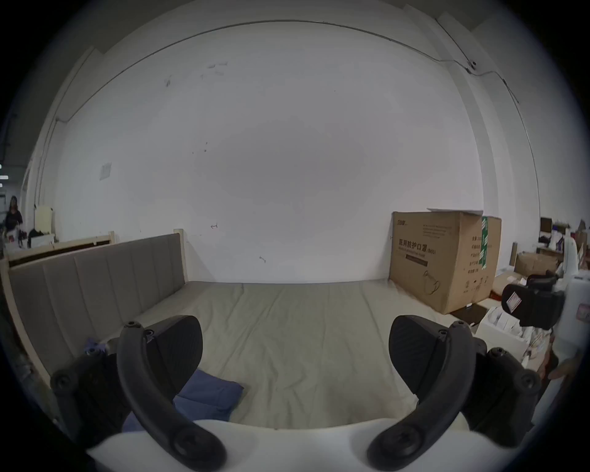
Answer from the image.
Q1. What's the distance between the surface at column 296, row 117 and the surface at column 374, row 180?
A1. 70.9 cm

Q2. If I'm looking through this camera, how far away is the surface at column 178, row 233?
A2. 103.3 cm

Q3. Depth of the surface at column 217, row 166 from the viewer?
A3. 105.8 cm

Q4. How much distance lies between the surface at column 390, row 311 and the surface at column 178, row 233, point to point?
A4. 136.1 cm

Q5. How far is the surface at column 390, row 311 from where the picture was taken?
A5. 71.6 cm

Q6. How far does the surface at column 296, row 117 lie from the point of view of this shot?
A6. 104.0 cm

